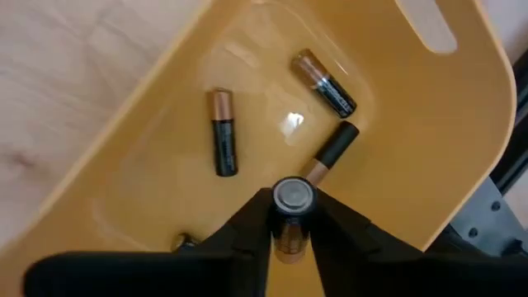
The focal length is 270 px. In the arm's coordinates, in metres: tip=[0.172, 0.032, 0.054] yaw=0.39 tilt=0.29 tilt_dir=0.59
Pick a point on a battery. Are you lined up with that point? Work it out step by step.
Battery: at (293, 207)
Where the gripper would land: (254, 150)
Offset right in the picture ≈ -0.009 m (as if seen from straight overhead; perspective puts the point's pixel right of the landing spot)
Offset up in the picture ≈ 0.009 m (as if seen from straight overhead; perspective puts the point's pixel below the landing spot)
Picture right, in the arm's axes = (cos(yaw), sin(yaw)) = (cos(0.39), sin(0.39)) = (0.925, 0.380)
Picture up, in the arm's axes = (-sin(yaw), cos(yaw)) = (-0.380, 0.925)
Move = offset right × picture right + offset up × picture up = -0.009 × (0.925, 0.380) + 0.009 × (-0.380, 0.925) = (-0.012, 0.005) m
Target = tip + move = (0.172, 0.032) + (-0.012, 0.005) = (0.160, 0.037) m
Length of the move = √((-0.012)² + 0.005²) = 0.013 m
Lined up (within 0.02 m)? 0.013 < 0.02, so yes
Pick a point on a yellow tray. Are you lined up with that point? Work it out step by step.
Yellow tray: at (429, 140)
Where the gripper would land: (254, 150)
Offset right in the picture ≈ 0.083 m
Offset up in the picture ≈ 0.013 m
Picture right, in the arm's axes = (cos(yaw), sin(yaw)) = (cos(0.39), sin(0.39)) = (0.925, 0.380)
Picture up, in the arm's axes = (-sin(yaw), cos(yaw)) = (-0.380, 0.925)
Move = offset right × picture right + offset up × picture up = 0.083 × (0.925, 0.380) + 0.013 × (-0.380, 0.925) = (0.072, 0.044) m
Target = tip + move = (0.172, 0.032) + (0.072, 0.044) = (0.244, 0.076) m
Length of the move = √(0.072² + 0.044²) = 0.084 m
Lined up (within 0.02 m)? 0.084 ≥ 0.02, so no
